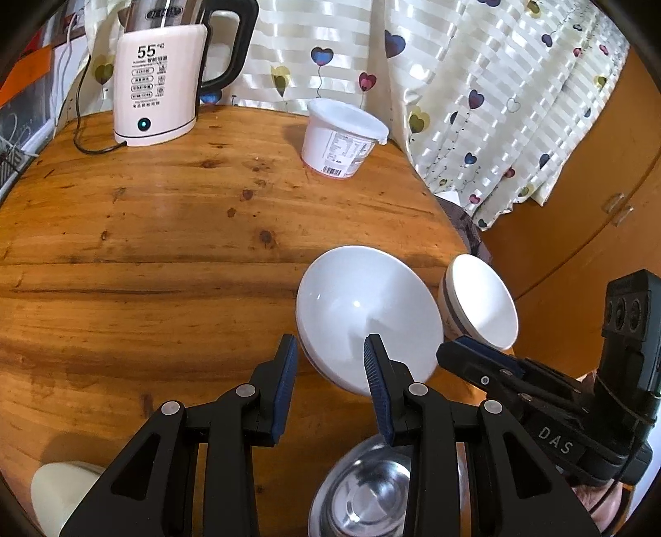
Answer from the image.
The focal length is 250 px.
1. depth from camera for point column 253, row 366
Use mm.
176 mm.
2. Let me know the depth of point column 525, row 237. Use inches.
29.0 in.
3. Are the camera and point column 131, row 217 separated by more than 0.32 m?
No.
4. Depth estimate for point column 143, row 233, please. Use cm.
19.5 cm.
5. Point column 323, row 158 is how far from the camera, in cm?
31.6 cm.
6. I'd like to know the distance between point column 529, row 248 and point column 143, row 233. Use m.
1.072 m.
